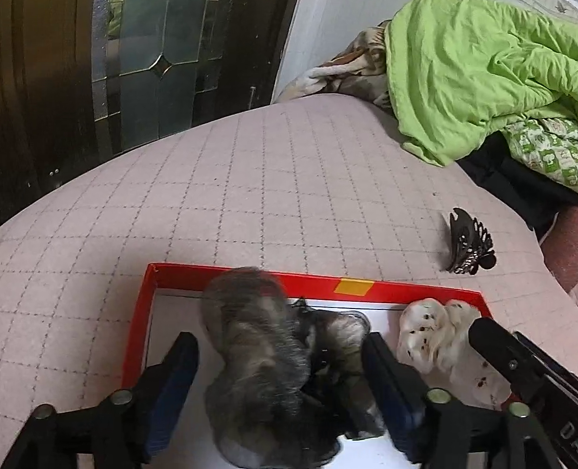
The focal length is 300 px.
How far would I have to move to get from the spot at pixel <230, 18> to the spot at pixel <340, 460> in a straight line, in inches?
around 33.7 inches
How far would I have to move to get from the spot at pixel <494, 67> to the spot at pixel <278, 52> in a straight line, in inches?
around 24.8 inches
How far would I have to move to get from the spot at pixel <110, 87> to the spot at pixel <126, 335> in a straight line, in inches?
around 22.7 inches
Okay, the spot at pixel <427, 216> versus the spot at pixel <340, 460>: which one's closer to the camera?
the spot at pixel <340, 460>
